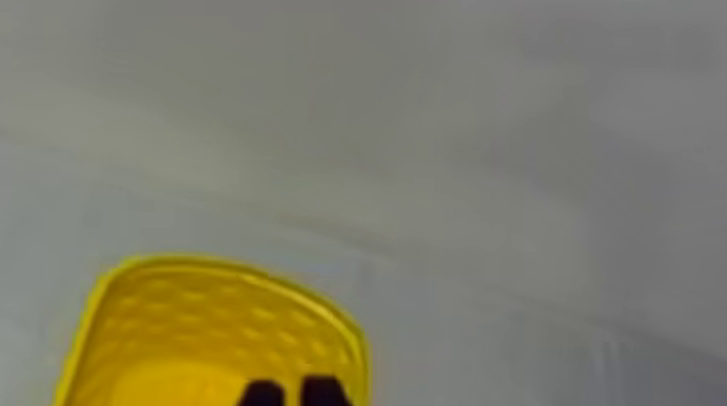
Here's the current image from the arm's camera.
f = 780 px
> From where this photo was taken, how far away is the spot at (111, 99)? A rough figure will do.
620 millimeters
> From where this photo was taken, how far away is the spot at (213, 267)? A rough figure will do.
492 millimeters
> From where this photo was taken, how far away is the spot at (471, 81)? A rough figure will do.
593 millimeters
> From where this photo was taken, how far away is the spot at (367, 95)? A rough figure will do.
606 millimeters
> From where this photo was taken, how far away is the spot at (493, 63)? A rough figure will do.
582 millimeters
> From where this photo was taken, how far away is the spot at (91, 255)? A rough figure will do.
584 millimeters
